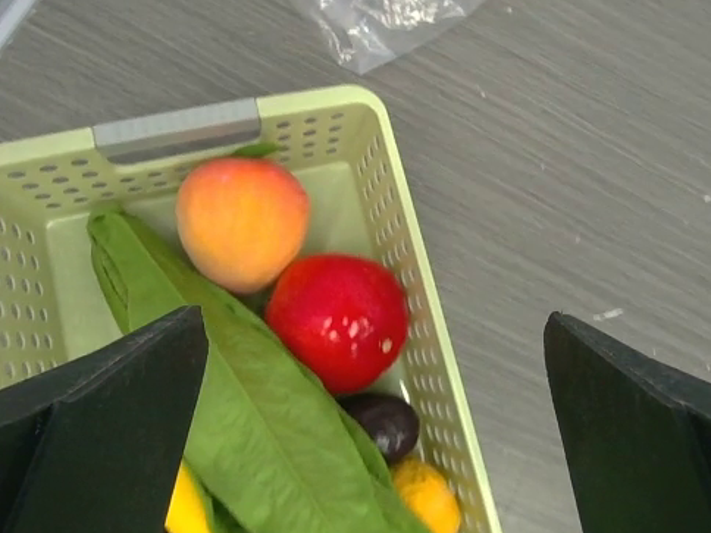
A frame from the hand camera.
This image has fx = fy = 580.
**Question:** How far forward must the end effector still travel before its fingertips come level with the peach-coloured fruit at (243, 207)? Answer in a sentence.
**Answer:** Only counting the approach direction, the peach-coloured fruit at (243, 207) is forward of the fingertip plane by 4.8in.

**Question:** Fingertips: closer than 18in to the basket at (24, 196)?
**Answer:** Yes.

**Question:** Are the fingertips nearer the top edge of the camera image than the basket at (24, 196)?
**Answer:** No.

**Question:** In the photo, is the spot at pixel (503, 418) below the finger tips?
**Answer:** Yes.

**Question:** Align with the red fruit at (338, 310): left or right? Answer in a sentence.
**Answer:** The red fruit at (338, 310) is positioned to the gripper's left.

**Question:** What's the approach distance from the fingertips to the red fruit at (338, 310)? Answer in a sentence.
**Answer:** The axial distance from the jaws to the red fruit at (338, 310) is 3.1in.

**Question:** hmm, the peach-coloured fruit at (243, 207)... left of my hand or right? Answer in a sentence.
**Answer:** Compared with the jaws, the peach-coloured fruit at (243, 207) is off to the left.

